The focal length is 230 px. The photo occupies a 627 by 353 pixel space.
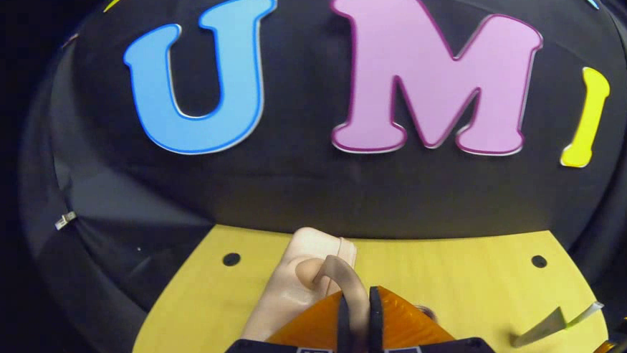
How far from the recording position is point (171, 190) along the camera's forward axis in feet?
1.83

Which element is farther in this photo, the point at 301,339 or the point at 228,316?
the point at 228,316

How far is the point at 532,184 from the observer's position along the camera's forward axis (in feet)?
1.07

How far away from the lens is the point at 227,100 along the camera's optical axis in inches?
13.40

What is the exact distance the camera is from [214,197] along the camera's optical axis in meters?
0.55

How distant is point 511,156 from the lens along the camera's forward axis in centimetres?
31.3

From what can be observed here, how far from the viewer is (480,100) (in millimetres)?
270

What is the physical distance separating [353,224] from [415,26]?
47.6cm

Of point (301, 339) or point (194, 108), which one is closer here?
point (301, 339)

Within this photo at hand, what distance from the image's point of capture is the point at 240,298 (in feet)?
1.48

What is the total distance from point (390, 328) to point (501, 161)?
1.386 feet

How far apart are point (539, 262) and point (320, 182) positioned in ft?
2.13

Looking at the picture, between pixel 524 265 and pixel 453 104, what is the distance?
0.53 m

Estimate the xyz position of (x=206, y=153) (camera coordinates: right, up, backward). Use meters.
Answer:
(-0.214, 0.052, -0.420)

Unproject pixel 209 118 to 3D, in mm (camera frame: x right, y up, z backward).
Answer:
(-186, 113, -364)

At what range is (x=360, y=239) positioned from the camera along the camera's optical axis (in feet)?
1.95

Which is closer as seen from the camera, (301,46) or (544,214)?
(301,46)

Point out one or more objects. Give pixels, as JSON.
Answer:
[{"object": "lid", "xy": [293, 283]}]
